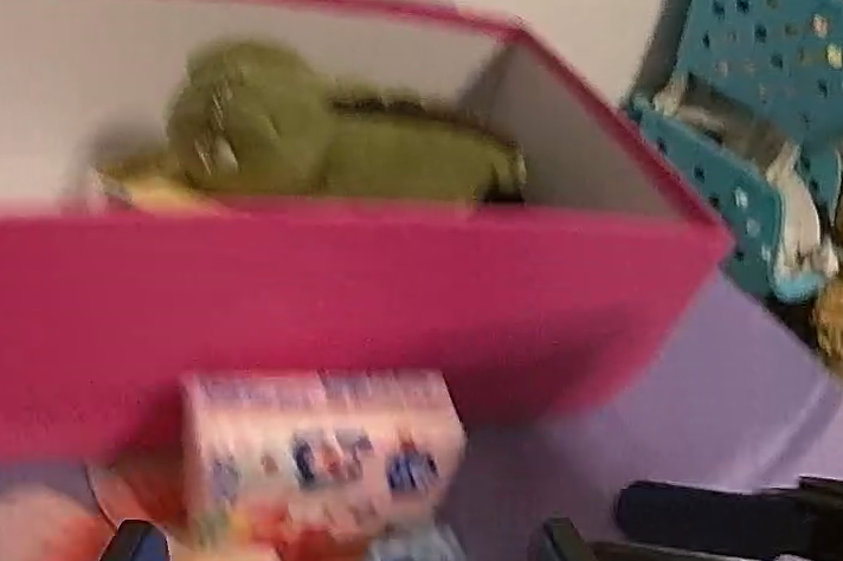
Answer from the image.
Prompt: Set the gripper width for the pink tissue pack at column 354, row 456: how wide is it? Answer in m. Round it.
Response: 0.05

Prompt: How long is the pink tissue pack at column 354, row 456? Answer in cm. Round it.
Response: 8

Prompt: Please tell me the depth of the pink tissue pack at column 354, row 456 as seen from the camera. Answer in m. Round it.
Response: 0.19

